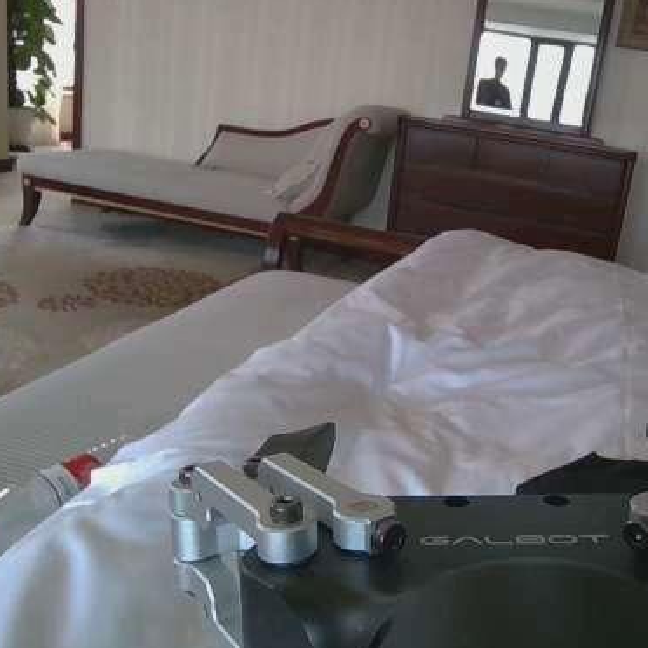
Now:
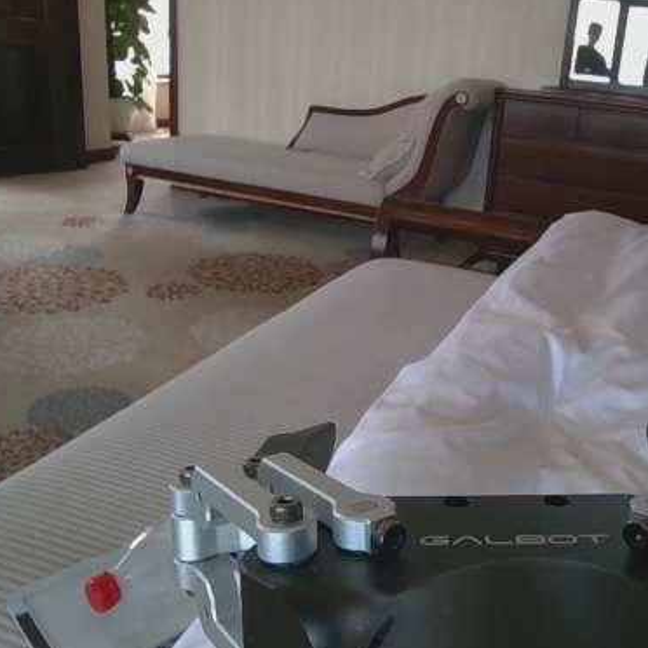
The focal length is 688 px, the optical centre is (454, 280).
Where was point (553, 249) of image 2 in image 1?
[421, 260]
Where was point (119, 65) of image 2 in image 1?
[21, 75]
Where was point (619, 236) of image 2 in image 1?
[488, 251]
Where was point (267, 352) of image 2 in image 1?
[148, 350]
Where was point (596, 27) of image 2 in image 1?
[502, 61]
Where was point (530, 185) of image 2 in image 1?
[430, 208]
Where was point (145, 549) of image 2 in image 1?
[7, 506]
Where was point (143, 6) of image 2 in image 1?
[49, 16]
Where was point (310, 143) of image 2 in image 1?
[217, 161]
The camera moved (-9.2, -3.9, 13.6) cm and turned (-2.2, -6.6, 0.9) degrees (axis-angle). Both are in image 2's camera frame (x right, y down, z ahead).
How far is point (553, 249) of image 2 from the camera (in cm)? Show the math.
Same point in image 1: (421, 260)
Lens distortion: small
Without the rotation = (421, 260) rotated by (2.2, 6.6, -0.9) degrees = (500, 233)
Disparity in x = 500 - 553 = -53 px
Pixels from centre = 500 - 454 = 46 px
Depth = (focal length * move right - pixels from centre * move ahead) / disparity = (688 * (-9.2) - 46 * 13.6) / (-53) = (-6329.6 - 625.6) / (-53) = -6955.2 / (-53) = 131.2 cm
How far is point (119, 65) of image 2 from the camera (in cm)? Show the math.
Same point in image 1: (21, 75)
Lens distortion: small
Without the rotation = (21, 75) rotated by (2.2, 6.6, -0.9) degrees = (117, 66)
Disparity in x = 117 - 119 = -2 px, too small to triangulate
Depth: about 504.9 cm
